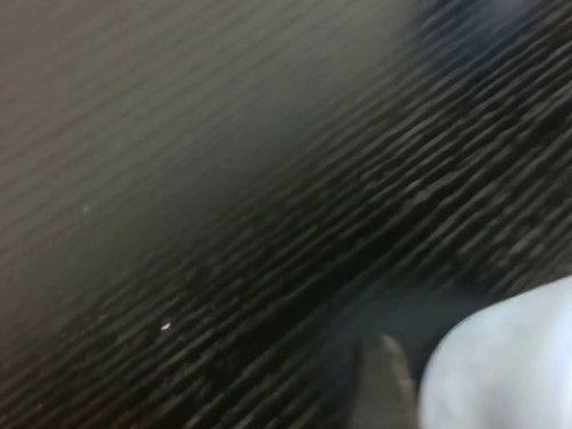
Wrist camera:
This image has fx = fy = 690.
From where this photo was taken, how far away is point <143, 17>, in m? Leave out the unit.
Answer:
0.191
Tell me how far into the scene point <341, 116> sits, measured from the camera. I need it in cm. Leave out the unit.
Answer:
19.4
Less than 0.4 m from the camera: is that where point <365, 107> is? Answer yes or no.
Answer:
yes
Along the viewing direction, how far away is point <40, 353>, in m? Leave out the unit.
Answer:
0.167
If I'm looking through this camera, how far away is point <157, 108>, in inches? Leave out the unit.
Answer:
7.3
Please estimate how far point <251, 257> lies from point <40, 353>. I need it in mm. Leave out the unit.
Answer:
57
